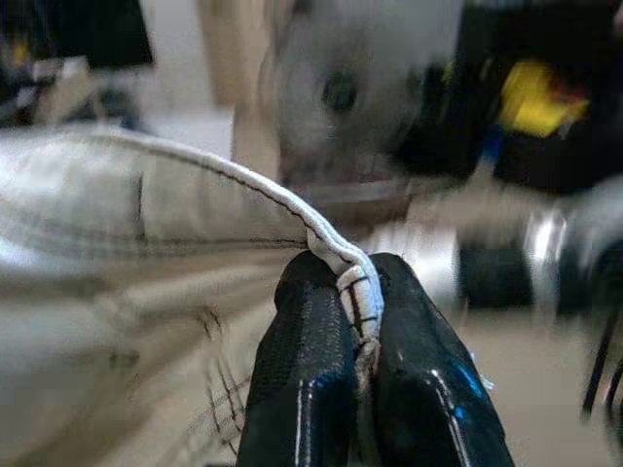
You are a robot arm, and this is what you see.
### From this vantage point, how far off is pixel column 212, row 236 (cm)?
9.1

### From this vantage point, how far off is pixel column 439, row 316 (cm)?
6.6

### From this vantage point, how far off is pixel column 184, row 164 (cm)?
8.5

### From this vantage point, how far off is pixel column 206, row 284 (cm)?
9.5

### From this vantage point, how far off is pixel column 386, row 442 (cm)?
6.1

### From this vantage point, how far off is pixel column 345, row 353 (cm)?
6.1

